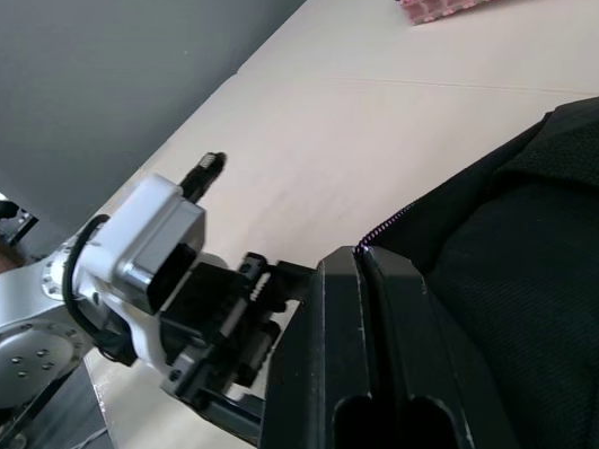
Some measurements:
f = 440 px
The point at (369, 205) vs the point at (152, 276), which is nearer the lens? point at (152, 276)
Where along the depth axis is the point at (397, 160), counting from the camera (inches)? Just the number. 13.3
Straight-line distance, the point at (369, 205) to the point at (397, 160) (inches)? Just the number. 1.8
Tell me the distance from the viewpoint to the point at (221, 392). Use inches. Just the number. 8.0
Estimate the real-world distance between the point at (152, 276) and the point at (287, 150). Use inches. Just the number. 12.0
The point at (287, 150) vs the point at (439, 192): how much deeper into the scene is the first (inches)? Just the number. 12.6
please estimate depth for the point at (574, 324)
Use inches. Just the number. 3.3
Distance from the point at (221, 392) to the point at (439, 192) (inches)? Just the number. 5.4
